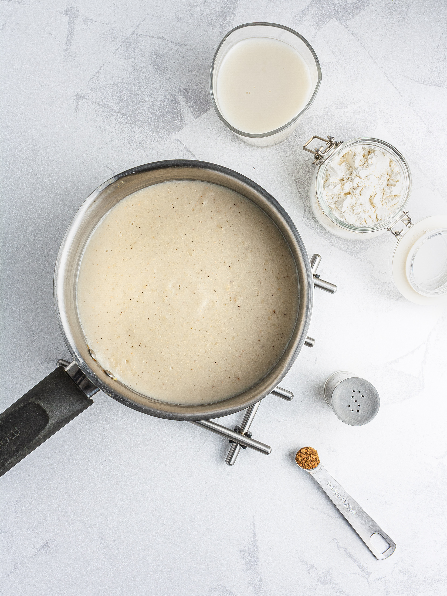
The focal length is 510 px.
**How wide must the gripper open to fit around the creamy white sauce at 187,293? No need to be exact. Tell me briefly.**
Around 16 cm across.

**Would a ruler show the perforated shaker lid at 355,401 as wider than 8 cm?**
No.

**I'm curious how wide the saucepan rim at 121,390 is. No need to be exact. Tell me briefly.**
My estimate is 18 cm.

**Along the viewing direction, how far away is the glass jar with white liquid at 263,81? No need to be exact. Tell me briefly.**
Close to 38 cm.

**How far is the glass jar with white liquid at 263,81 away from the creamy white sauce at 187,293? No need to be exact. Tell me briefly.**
17 cm

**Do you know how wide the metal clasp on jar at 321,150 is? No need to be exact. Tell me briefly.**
Probably around 3 cm.

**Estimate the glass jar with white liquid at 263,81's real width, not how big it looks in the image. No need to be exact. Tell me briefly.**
Probably around 8 cm.

